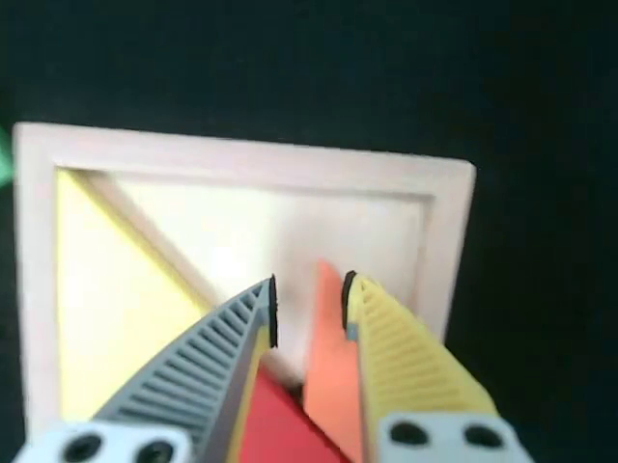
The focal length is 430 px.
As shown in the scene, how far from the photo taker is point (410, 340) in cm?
10.3

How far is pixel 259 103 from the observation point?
14.4 centimetres

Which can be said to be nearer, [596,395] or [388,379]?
[388,379]

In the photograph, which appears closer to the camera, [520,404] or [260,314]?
[260,314]

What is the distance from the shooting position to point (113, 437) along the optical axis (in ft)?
0.234

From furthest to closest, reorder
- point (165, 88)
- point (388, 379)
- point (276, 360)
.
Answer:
point (276, 360)
point (165, 88)
point (388, 379)

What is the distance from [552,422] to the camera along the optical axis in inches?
7.01

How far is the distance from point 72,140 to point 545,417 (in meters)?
0.204

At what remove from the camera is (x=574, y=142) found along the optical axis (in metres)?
0.157

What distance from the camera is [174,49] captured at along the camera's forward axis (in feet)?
0.451

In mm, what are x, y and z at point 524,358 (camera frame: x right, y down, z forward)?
(85, 49, 171)

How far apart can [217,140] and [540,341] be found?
0.470ft

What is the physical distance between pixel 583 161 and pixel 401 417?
13.0 cm

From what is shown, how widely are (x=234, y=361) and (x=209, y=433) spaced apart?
0.065 ft

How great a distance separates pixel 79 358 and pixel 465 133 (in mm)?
156

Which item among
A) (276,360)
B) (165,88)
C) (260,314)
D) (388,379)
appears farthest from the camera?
(276,360)

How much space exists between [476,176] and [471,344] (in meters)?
0.065

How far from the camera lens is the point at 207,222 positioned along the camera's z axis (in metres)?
0.150

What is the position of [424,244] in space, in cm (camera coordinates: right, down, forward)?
(4.2, 0.4, 15.9)

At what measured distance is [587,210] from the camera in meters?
0.162

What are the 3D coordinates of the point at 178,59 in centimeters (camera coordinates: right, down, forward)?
(-4.1, -5.5, 13.8)

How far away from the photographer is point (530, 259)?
164 mm
